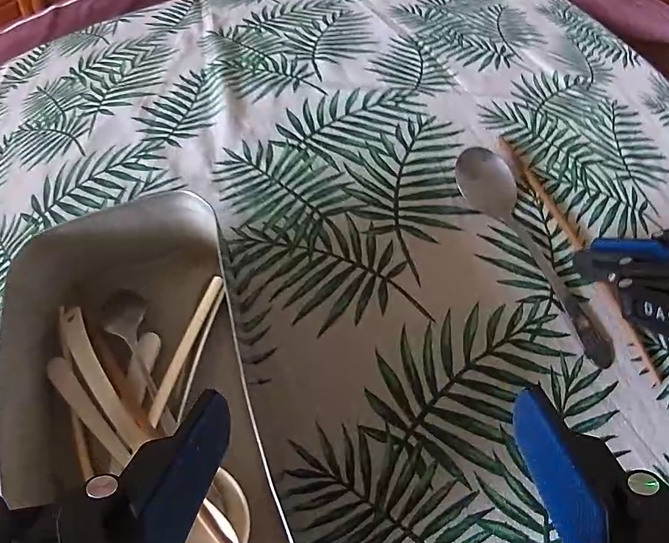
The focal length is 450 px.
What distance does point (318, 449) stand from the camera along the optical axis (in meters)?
0.20

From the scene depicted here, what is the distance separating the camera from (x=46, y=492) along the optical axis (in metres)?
0.16

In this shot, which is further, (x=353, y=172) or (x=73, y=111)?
(x=73, y=111)

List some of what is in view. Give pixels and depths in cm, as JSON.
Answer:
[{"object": "metal tray", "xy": [29, 291], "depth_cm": 20.6}, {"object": "spoon", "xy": [488, 181], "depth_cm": 27.9}]

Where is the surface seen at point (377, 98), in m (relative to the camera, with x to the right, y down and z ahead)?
(0.033, -0.139, 0.345)

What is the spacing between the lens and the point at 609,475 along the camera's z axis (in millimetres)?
72

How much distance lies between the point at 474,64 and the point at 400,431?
340 millimetres

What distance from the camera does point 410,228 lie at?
0.27 metres

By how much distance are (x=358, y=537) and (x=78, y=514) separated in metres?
0.15

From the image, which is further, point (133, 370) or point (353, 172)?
point (353, 172)

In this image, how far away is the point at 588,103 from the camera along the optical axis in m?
0.35

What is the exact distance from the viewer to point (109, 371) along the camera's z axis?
202 mm

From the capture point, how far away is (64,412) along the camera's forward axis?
201 mm

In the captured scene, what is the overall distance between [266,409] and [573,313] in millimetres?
178

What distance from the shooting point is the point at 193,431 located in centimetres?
9.7

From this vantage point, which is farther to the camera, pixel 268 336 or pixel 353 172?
pixel 353 172

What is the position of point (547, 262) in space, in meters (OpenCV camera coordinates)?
(0.127, -0.006, 0.250)

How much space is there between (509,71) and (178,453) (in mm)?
419
